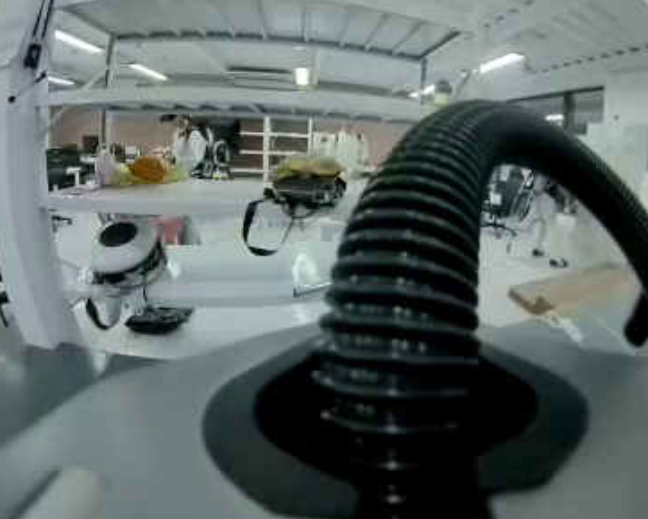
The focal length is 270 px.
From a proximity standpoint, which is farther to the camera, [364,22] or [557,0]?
[557,0]

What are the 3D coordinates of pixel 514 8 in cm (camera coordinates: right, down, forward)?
(184.2, -246.2, 148.3)

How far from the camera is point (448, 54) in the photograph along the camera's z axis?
2.845m

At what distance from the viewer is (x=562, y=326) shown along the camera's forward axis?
4.128ft

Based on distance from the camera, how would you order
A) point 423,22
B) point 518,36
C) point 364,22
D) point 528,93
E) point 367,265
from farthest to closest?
point 528,93 > point 518,36 > point 364,22 > point 423,22 > point 367,265

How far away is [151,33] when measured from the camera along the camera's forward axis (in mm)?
1119

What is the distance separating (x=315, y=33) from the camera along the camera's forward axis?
1122mm

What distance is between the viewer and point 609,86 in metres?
1.893

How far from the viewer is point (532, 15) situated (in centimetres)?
140.2

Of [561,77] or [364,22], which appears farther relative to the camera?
[561,77]

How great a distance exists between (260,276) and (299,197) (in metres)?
0.510

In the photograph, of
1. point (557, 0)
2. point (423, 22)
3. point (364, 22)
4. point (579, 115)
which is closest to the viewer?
point (423, 22)

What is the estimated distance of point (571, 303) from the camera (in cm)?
165.0

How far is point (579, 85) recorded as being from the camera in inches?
93.70

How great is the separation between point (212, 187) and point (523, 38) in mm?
3907

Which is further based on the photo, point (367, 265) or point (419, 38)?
point (419, 38)

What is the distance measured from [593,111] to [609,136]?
1315 millimetres

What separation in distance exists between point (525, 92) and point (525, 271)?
12.132 ft

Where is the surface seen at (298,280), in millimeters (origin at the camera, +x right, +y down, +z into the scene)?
(-121, 97, 1308)

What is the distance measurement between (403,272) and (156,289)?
1392 mm

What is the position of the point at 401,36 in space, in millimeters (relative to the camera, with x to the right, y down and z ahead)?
(354, -1118, 1021)

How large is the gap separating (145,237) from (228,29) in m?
1.129

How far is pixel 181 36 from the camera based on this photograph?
1173mm
